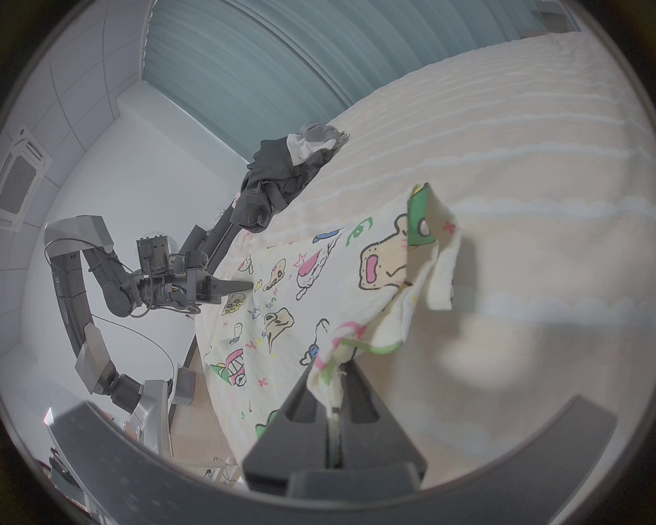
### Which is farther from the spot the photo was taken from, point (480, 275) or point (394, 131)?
point (394, 131)

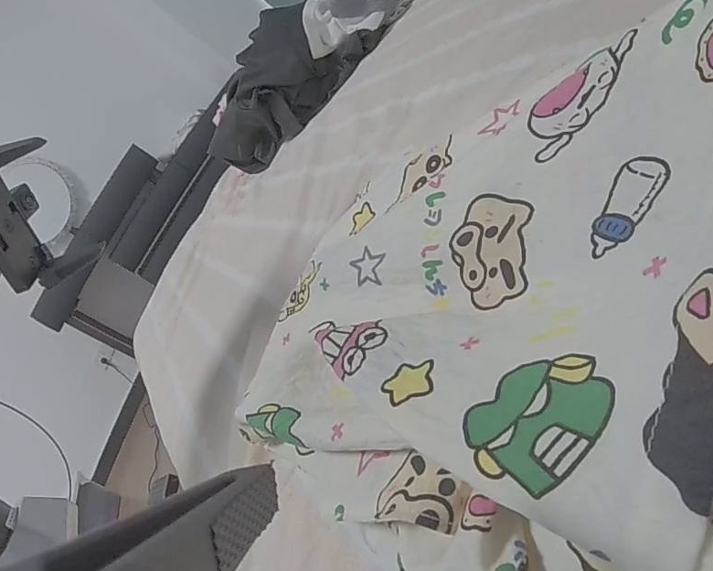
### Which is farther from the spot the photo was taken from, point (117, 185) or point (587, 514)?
point (117, 185)

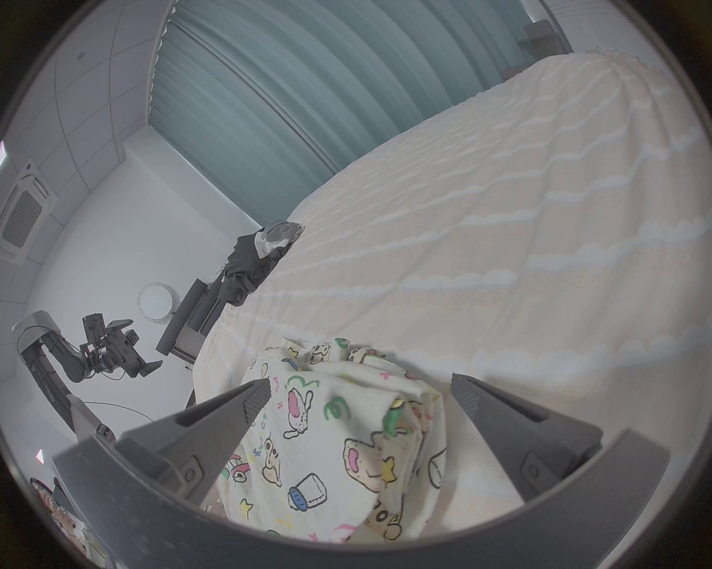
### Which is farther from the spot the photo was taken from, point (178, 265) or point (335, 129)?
point (178, 265)

